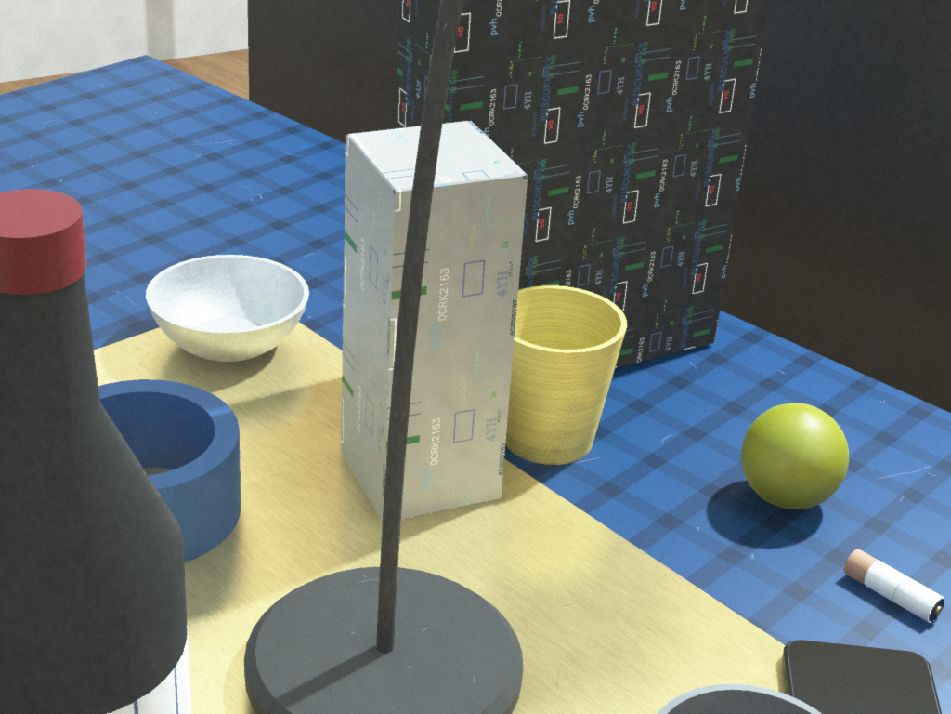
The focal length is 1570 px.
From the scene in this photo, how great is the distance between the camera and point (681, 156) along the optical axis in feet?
2.953

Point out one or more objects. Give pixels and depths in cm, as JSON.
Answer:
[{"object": "box", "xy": [448, 319], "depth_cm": 76.2}, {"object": "ball", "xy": [795, 456], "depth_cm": 81.2}]

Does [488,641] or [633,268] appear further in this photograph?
[633,268]

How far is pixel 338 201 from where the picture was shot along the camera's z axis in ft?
3.743

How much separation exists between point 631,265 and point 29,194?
0.533 m

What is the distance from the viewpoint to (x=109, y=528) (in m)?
0.457

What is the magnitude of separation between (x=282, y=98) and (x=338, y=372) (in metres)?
0.594

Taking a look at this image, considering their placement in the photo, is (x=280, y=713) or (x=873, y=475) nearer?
(x=280, y=713)

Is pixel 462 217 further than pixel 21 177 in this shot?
No

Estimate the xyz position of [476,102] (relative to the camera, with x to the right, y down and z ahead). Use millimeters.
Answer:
(1, -131, 811)

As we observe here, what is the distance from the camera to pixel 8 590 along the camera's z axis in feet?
1.478

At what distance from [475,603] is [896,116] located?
49.6 cm

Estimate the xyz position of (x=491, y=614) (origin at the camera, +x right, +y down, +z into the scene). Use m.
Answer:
(0.008, 0.119, 0.727)

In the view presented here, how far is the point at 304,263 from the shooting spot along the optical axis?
3.463 ft

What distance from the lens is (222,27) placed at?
379.5 centimetres

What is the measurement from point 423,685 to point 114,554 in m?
0.255

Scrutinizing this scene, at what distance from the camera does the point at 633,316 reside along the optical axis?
94.3 cm

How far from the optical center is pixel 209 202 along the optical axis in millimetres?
1127
